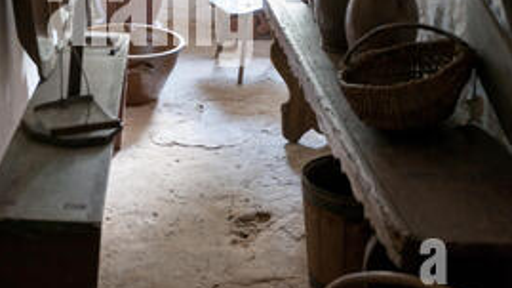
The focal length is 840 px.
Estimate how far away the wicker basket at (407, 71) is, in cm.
217.2
